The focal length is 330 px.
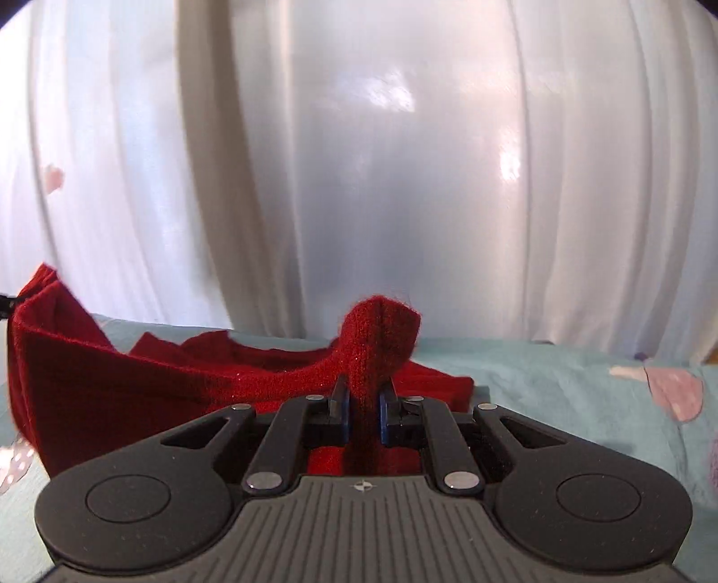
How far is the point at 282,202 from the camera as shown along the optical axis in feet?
1.48

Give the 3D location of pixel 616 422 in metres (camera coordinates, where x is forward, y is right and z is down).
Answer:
(0.241, 0.243, 0.113)

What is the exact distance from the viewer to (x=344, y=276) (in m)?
0.49

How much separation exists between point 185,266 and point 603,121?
2.212ft

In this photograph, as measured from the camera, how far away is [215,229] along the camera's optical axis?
470 millimetres

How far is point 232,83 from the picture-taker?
1.211 ft

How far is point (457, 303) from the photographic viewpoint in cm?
46.6

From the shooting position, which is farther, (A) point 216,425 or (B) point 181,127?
(B) point 181,127

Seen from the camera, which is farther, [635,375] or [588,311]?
[588,311]

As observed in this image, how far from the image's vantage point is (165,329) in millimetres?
534

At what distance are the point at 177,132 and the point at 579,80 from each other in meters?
0.56

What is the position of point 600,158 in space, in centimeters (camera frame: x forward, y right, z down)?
(29.9, 28.3, -17.8)

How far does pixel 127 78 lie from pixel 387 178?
1.636 feet

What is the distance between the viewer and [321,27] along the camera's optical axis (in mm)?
317

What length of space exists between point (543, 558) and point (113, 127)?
0.72 m

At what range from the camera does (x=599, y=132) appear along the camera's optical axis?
28.3 cm

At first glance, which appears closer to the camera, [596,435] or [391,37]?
[596,435]
